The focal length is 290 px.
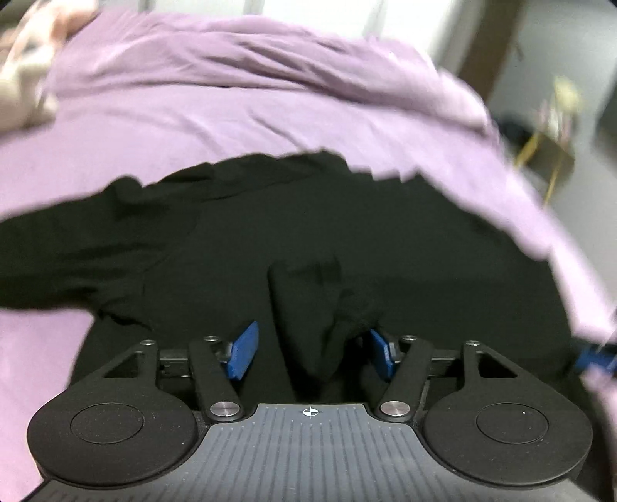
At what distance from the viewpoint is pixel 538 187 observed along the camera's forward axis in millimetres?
1520

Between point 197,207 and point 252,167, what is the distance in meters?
0.08

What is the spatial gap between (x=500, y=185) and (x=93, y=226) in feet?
2.15

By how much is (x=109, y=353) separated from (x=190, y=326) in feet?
0.18

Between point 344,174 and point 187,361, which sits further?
point 344,174

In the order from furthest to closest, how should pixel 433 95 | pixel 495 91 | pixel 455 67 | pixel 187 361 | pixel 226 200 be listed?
1. pixel 455 67
2. pixel 495 91
3. pixel 433 95
4. pixel 226 200
5. pixel 187 361

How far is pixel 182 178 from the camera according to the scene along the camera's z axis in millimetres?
252

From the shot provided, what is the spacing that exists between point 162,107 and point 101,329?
41.4 cm

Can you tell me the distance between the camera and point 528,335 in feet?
0.69

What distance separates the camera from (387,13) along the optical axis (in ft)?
4.38

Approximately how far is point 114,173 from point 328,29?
1854mm

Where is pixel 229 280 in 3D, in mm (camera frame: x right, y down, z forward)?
(-52, 15, 183)

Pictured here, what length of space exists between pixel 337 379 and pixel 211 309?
8.3cm

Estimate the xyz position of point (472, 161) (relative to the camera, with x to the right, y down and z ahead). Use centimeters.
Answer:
(36.0, -20.9, 54.0)

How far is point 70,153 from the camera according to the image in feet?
0.87

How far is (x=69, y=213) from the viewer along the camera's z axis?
191mm

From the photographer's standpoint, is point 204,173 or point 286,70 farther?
point 286,70

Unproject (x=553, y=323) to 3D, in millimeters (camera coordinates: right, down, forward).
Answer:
(262, 71, 221)

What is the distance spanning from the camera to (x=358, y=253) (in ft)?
0.76

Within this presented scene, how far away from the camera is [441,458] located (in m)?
0.04

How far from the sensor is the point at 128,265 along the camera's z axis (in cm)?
16.9

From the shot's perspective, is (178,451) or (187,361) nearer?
(178,451)

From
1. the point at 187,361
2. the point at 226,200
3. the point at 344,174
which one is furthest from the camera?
the point at 344,174
